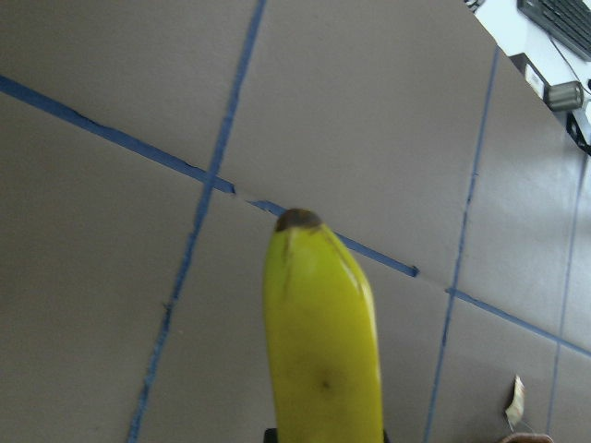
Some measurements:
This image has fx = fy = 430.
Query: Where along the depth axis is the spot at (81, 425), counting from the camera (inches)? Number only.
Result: 12.2
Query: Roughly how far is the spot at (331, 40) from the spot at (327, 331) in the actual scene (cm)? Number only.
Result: 40.8
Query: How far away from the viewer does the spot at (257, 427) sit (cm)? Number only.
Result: 41.1
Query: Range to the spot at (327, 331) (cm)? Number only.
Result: 13.2
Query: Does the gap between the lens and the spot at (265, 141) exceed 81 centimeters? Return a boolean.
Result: False
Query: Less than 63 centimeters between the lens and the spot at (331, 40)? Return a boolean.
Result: True
